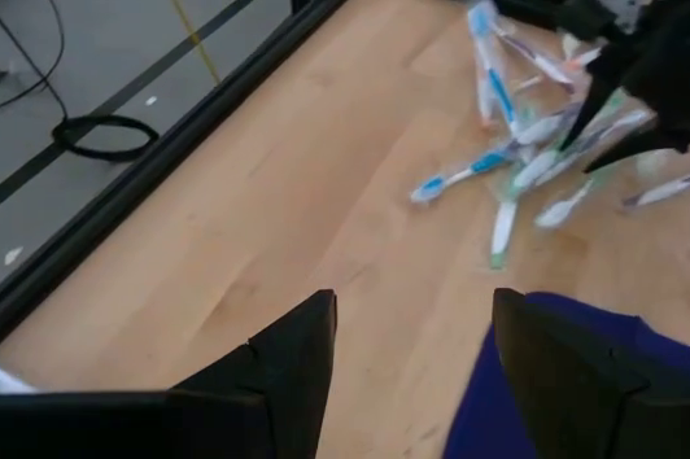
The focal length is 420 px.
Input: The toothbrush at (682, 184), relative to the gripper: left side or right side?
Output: Right.
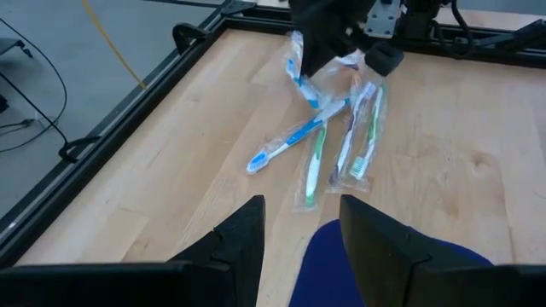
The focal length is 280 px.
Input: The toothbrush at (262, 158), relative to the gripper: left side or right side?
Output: Left.
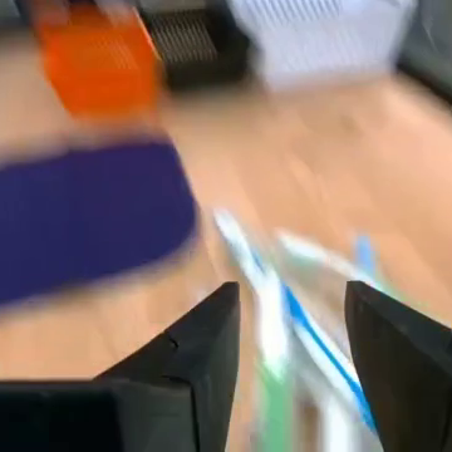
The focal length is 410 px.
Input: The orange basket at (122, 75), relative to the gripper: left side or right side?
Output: Left.
